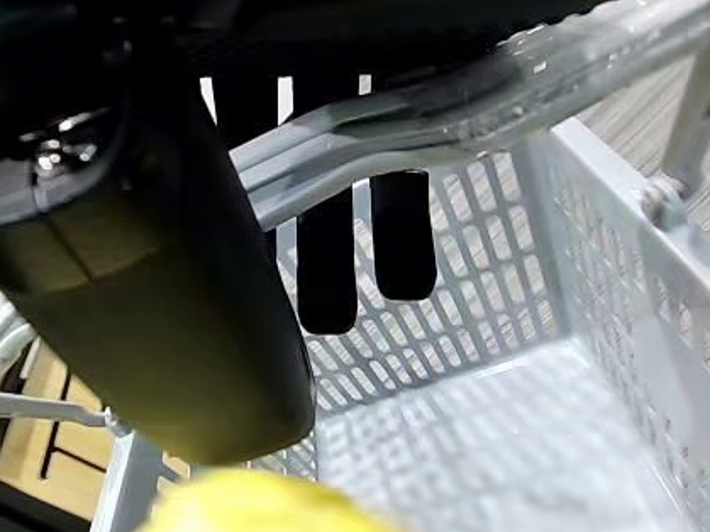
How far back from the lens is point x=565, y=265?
around 34.5 centimeters
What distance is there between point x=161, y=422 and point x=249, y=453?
around 2.2 centimeters
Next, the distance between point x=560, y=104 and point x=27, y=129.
around 9.4 centimeters
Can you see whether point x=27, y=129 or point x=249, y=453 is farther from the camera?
point x=249, y=453
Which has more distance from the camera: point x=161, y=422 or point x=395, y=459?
point x=395, y=459
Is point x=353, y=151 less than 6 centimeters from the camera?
no
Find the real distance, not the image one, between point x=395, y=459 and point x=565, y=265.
around 17.4 centimeters
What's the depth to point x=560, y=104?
around 10.6 centimeters
